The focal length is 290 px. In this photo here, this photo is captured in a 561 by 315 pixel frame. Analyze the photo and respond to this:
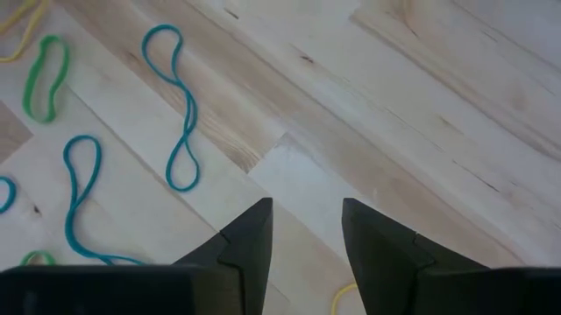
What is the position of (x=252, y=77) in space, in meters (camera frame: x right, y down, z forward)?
(-0.024, -0.066, 0.230)

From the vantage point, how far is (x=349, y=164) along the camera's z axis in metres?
0.211

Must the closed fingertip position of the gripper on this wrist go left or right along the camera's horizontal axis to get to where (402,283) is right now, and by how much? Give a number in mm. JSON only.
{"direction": "right", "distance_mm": 17}

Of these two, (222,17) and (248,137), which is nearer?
(248,137)

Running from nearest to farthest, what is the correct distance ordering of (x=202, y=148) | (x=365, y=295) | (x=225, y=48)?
(x=365, y=295) → (x=202, y=148) → (x=225, y=48)

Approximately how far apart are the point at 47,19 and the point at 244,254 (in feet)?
0.999

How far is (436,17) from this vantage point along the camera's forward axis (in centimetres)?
24.1

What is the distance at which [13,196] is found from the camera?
0.207 meters

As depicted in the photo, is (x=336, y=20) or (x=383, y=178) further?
(x=336, y=20)

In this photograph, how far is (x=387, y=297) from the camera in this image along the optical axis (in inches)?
2.83

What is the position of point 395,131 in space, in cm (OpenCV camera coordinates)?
(8.6, -2.1, 21.6)

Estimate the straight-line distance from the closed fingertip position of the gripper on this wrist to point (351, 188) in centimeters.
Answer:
10.5

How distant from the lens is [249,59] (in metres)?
0.234

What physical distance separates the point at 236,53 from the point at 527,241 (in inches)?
10.07

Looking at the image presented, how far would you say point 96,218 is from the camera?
203 mm

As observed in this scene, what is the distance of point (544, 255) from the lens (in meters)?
0.193

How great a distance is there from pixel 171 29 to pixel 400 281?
25.6 cm

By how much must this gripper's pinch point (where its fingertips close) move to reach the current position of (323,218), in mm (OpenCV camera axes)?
(18, 23, 92)

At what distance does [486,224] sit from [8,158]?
356 mm

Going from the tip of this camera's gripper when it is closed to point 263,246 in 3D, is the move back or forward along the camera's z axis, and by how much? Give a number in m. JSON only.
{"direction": "back", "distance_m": 0.027}

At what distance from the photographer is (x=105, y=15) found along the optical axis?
0.809ft

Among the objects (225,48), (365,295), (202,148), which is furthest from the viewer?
(225,48)

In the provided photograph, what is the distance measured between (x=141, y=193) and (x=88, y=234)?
4.5cm

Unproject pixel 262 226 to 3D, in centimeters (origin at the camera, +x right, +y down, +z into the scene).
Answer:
(-0.6, 1.9, 8.0)

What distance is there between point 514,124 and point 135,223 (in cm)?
29.2

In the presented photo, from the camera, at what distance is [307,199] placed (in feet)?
0.672

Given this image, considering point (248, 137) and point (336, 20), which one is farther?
point (336, 20)
